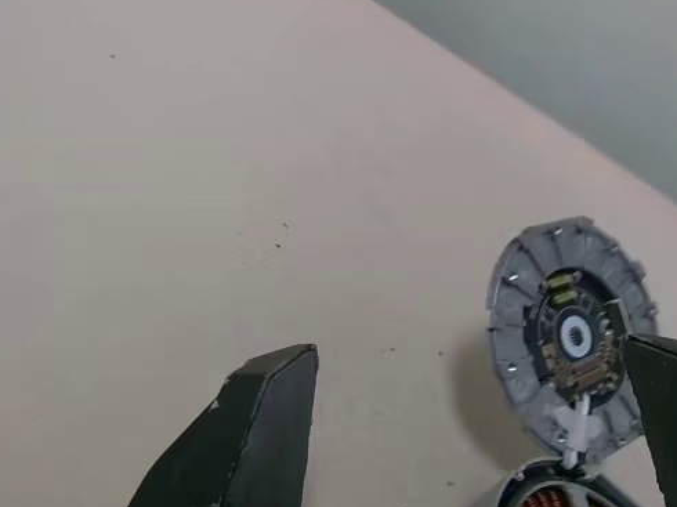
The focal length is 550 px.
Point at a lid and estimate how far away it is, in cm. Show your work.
Position in the image: (565, 293)
Edge pixels: (551, 224), (602, 459)
Size in the image = sqrt((602 - 551)**2 + (459 - 224)**2) = 240 px
True size ~ 8.8 cm
Depth = focal length * true size / size in the image = 550 * 8.8 / 240 = 20.2 cm
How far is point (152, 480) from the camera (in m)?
0.063
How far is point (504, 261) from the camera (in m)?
0.198
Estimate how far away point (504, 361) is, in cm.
18.5
